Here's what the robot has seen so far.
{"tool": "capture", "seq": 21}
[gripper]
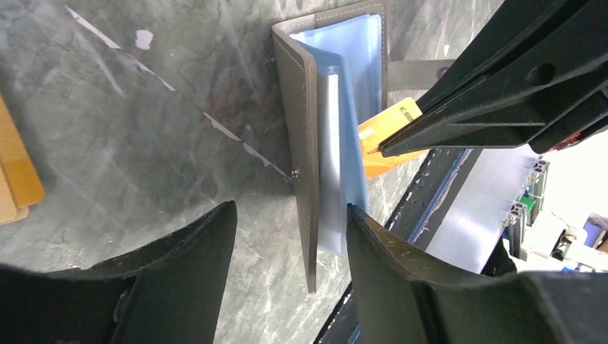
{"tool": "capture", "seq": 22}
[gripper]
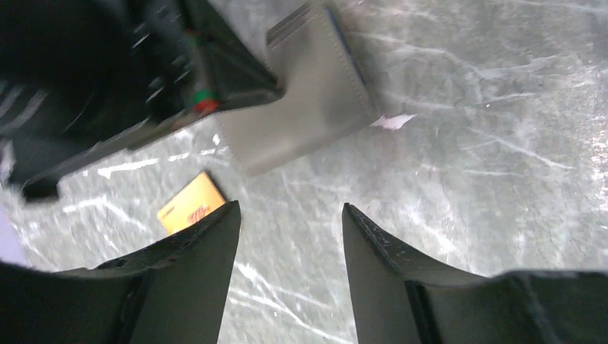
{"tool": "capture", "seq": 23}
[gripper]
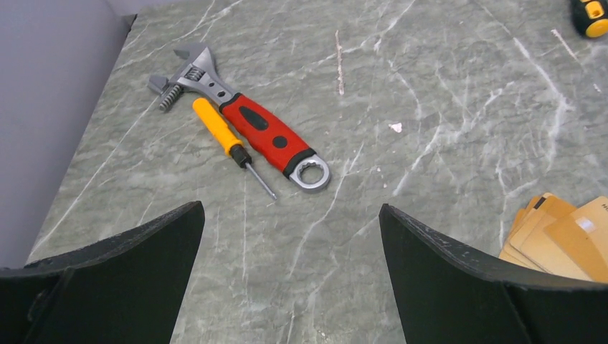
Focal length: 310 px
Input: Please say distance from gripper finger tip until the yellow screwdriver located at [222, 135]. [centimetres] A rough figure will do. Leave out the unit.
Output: 16
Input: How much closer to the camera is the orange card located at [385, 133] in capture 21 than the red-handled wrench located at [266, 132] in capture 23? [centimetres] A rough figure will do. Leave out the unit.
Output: 11
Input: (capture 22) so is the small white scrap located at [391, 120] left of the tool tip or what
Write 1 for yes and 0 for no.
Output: 0
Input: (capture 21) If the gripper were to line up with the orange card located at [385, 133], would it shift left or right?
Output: right
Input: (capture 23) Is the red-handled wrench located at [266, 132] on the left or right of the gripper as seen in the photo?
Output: left
